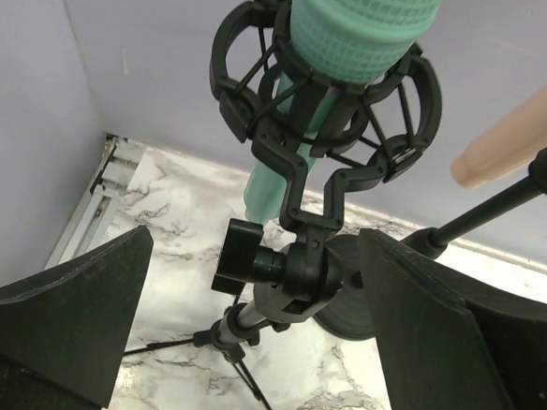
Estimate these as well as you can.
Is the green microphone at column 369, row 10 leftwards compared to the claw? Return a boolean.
False
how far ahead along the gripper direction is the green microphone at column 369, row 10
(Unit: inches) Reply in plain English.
For the fingertips to be even with the green microphone at column 369, row 10, the arm must advance 0.8 in.
